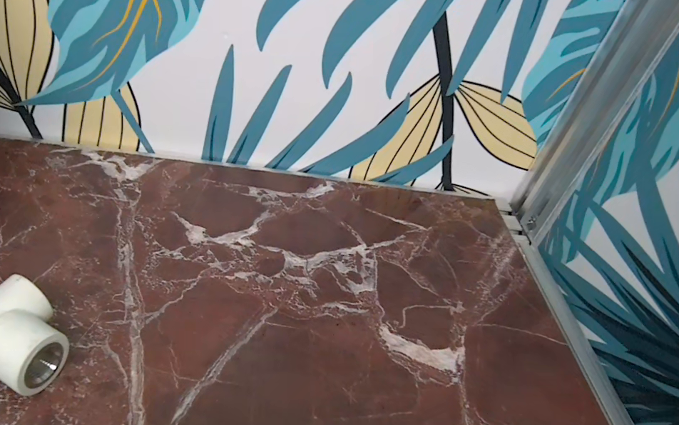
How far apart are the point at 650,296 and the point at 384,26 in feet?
1.023

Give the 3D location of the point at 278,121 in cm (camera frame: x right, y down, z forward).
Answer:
(-6.4, -8.3, 49.0)

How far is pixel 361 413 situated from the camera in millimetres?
307

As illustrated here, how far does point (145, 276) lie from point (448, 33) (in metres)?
0.331

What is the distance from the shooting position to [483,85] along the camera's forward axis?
50.2 centimetres

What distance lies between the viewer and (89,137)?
0.468 m

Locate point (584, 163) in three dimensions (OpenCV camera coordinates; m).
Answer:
(0.240, -0.042, 0.526)

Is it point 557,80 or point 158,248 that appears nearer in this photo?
point 158,248

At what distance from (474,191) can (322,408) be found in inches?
13.45

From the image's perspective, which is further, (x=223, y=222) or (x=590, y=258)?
(x=590, y=258)

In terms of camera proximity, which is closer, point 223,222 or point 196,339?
point 196,339

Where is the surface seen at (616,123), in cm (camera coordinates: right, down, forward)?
(25.5, -7.3, 50.1)

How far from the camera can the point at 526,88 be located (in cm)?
50.9

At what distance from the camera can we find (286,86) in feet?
1.550

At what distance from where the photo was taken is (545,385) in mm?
366

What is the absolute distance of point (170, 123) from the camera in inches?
18.68

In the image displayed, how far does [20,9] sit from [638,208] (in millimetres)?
558

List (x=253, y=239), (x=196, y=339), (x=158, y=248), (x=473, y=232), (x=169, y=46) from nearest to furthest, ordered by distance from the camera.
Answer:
1. (x=196, y=339)
2. (x=158, y=248)
3. (x=253, y=239)
4. (x=169, y=46)
5. (x=473, y=232)

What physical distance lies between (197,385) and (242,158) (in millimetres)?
266

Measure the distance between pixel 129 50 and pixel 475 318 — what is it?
0.371 metres

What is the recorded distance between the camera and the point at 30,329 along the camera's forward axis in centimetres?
24.7

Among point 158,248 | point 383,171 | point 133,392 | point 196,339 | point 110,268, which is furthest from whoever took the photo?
point 383,171

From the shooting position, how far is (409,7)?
45.2cm
